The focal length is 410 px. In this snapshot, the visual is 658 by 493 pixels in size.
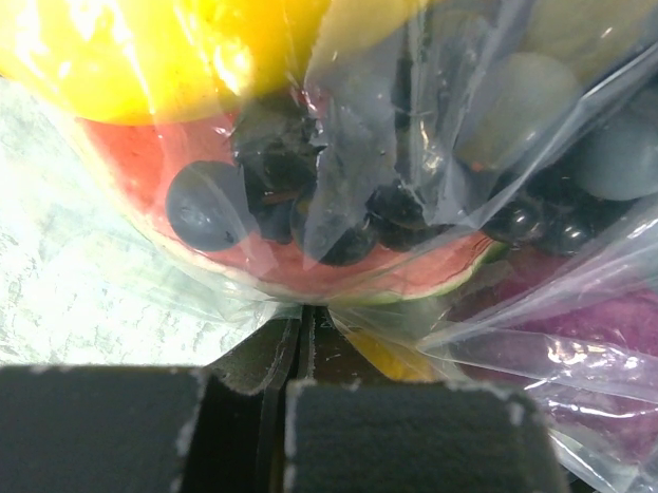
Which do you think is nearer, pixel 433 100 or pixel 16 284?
pixel 433 100

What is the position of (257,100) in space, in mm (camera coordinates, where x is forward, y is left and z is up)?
(80, 14, 28)

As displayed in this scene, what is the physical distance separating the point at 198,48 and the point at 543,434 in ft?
0.247

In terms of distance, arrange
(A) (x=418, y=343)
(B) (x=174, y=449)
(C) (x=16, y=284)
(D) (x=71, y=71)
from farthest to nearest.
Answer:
(C) (x=16, y=284), (A) (x=418, y=343), (D) (x=71, y=71), (B) (x=174, y=449)

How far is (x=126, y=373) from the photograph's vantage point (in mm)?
33

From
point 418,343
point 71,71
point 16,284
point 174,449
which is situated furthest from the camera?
point 16,284

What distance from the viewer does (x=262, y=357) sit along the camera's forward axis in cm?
8.5

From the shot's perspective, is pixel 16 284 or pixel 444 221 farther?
pixel 16 284

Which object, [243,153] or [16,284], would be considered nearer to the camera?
[243,153]

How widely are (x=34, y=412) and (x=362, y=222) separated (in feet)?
0.229

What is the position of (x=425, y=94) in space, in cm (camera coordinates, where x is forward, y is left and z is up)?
(8.3, -1.9, 3.1)

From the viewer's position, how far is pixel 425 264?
4.11 inches

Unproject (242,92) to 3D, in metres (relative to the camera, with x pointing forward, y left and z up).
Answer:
(0.079, 0.017, 0.029)

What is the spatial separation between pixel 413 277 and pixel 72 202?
0.383 feet

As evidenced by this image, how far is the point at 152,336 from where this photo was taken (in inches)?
6.64

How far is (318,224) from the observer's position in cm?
9.1

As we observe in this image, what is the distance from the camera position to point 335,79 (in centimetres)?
8.0

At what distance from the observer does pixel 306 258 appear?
0.312ft

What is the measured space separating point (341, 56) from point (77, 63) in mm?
48

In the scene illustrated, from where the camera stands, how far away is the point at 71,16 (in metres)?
0.070

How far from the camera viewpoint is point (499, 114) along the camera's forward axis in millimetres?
89
